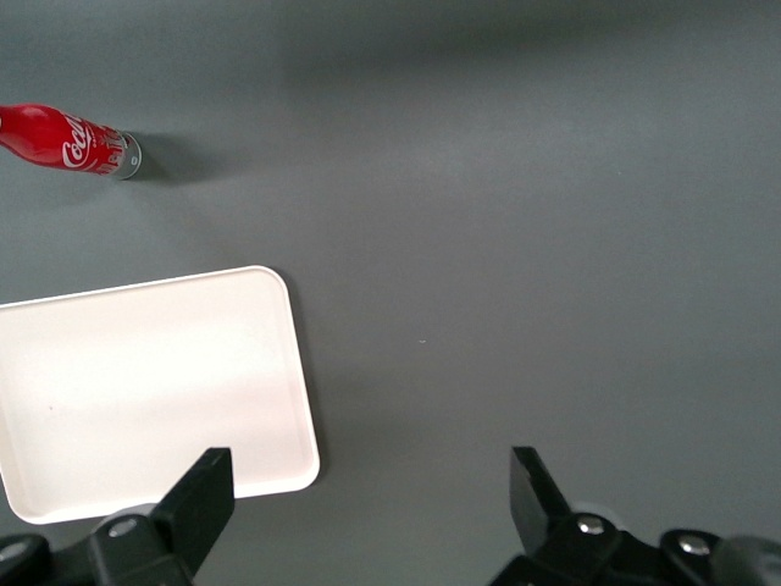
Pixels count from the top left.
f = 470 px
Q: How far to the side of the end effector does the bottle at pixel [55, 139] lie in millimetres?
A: left 283
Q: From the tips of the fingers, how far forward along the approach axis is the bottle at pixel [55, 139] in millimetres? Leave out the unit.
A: 264
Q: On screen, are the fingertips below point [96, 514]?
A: no
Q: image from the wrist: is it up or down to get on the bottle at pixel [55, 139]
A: up
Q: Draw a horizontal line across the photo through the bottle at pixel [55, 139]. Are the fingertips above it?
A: no
